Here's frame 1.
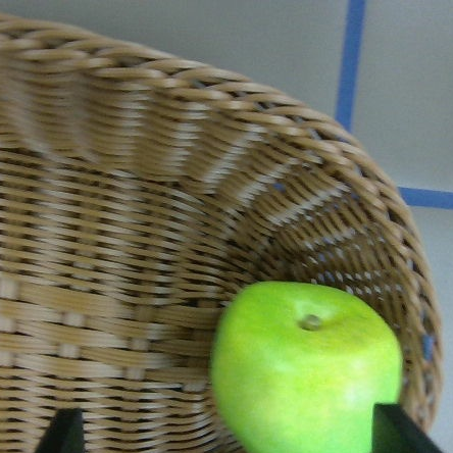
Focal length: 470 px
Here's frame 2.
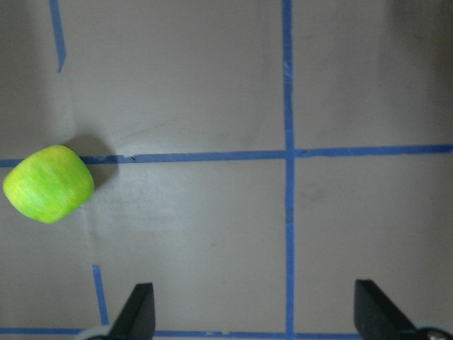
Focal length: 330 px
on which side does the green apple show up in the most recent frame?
left
